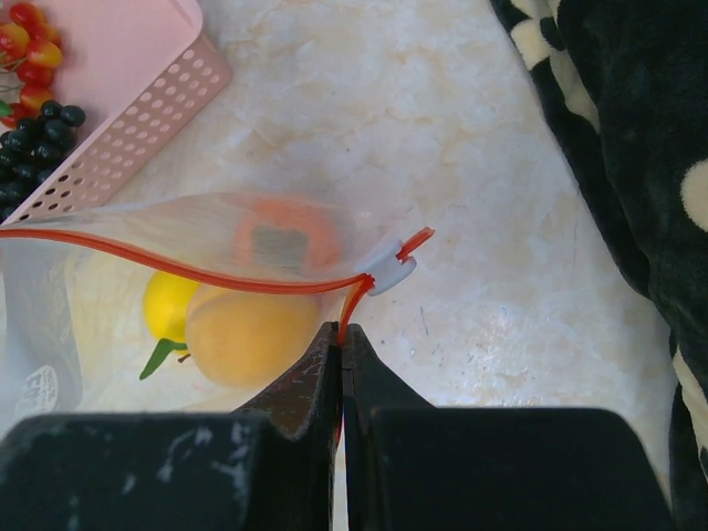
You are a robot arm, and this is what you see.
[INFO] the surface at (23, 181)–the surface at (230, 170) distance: 173 millimeters.
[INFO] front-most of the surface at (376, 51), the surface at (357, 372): The surface at (357, 372).
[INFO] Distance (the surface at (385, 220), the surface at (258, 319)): 155 millimeters.
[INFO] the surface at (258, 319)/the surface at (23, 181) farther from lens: The surface at (23, 181).
